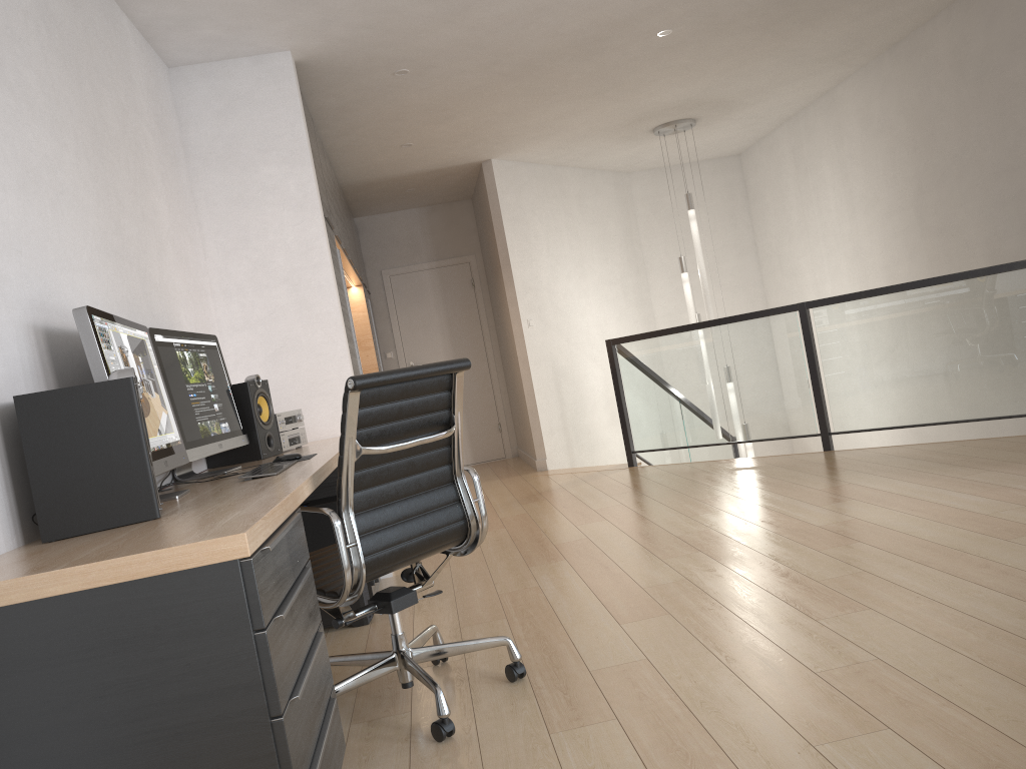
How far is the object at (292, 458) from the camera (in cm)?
323.2
